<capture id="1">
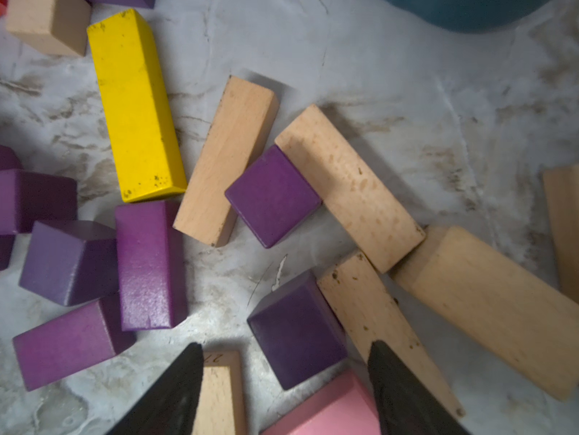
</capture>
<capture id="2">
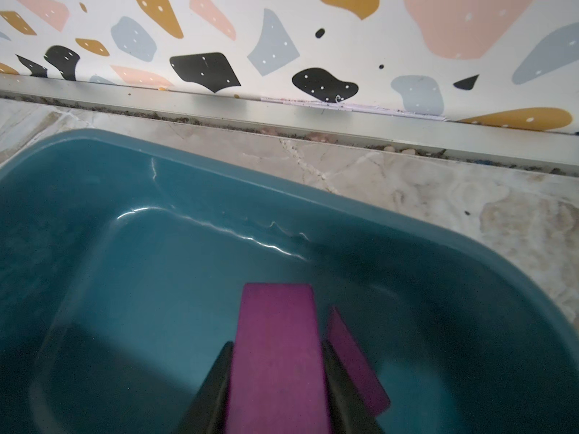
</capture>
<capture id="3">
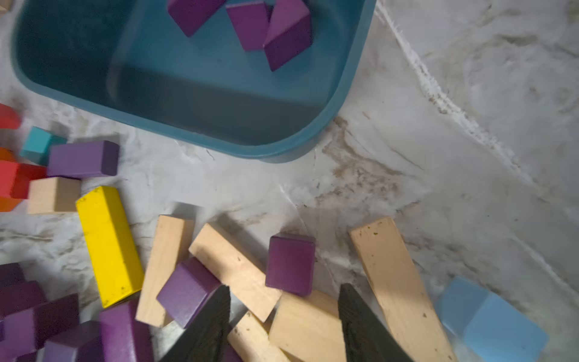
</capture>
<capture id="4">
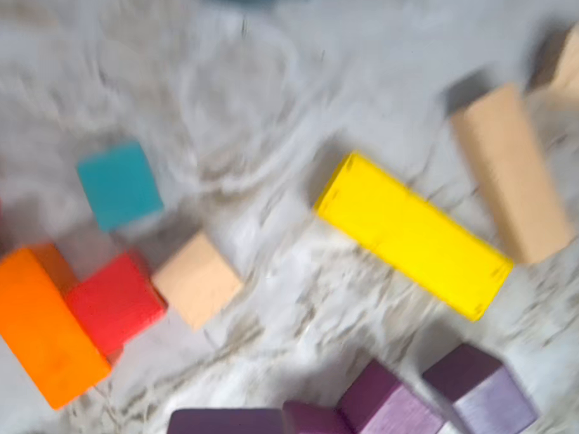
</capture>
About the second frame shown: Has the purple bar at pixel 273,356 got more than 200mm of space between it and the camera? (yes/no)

no

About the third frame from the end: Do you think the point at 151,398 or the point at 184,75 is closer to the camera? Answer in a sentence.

I'd say the point at 151,398.

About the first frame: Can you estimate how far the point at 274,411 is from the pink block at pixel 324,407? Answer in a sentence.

I'd say 30mm.

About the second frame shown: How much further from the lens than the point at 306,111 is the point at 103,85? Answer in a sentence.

I'd say 31mm.

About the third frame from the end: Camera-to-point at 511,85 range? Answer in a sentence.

It's roughly 158mm from the lens.

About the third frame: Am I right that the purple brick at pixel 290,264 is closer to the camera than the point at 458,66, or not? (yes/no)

yes

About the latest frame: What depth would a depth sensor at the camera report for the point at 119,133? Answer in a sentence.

It's about 179mm away.

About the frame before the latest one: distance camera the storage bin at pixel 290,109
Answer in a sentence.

It's about 170mm away.

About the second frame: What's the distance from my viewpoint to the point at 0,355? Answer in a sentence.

The point at 0,355 sits about 121mm away.

